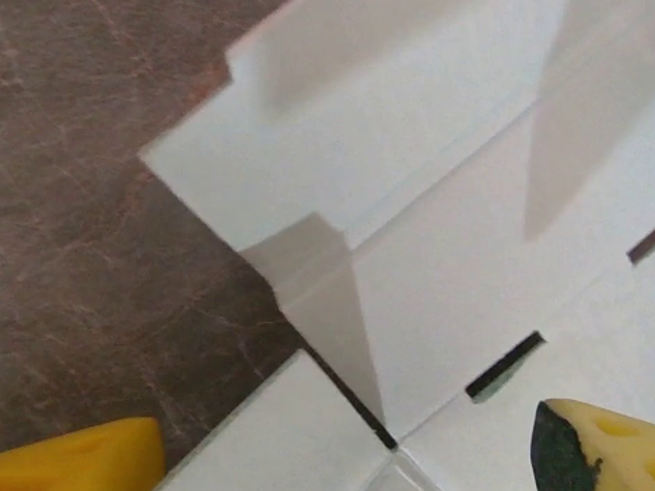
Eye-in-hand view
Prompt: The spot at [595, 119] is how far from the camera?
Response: 0.105 m.

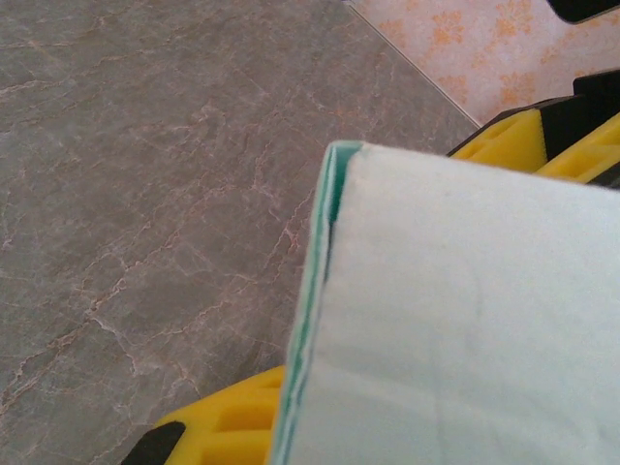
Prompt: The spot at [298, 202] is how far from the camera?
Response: 0.310 m.

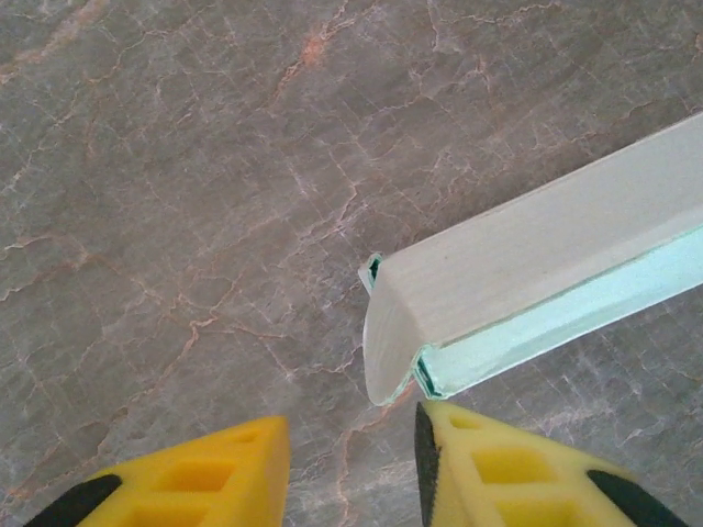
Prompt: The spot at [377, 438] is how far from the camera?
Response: 0.216 m.

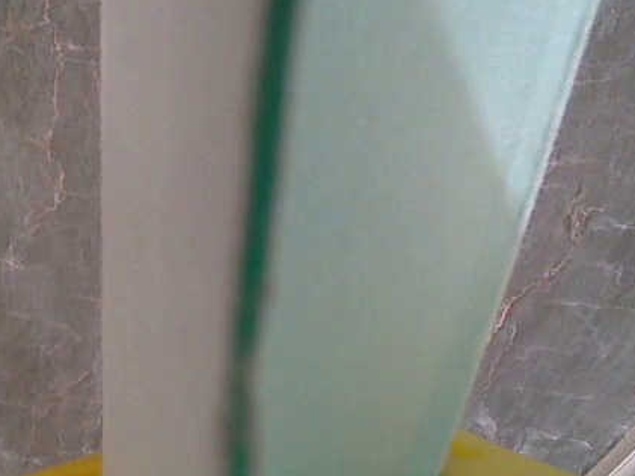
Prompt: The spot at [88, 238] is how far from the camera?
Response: 0.160 m.

